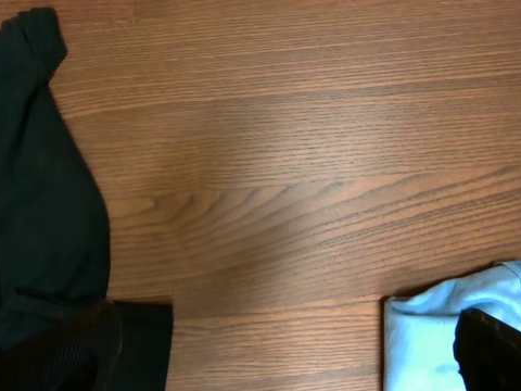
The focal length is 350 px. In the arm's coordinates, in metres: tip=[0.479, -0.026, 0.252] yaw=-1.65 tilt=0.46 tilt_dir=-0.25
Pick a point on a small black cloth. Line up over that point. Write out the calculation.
Small black cloth: at (26, 231)
Where the gripper would land: (267, 229)
Offset right in the image ≈ -0.225 m
Offset up in the image ≈ -0.003 m
Image right, in the arm's axes = (cos(yaw), sin(yaw)) = (cos(-1.65), sin(-1.65)) = (-0.079, -0.997)
Image up, in the arm's axes = (-sin(yaw), cos(yaw)) = (0.997, -0.079)
Move = offset right × image right + offset up × image up = -0.225 × (-0.079, -0.997) + (-0.003) × (0.997, -0.079) = (0.015, 0.225) m
New position = tip + move = (0.479, -0.026) + (0.015, 0.225) = (0.494, 0.199) m
Length of the move = √(0.015² + 0.225²) = 0.225 m
Lined up before moving (within 0.02 m)? 0.225 ≥ 0.02, so no
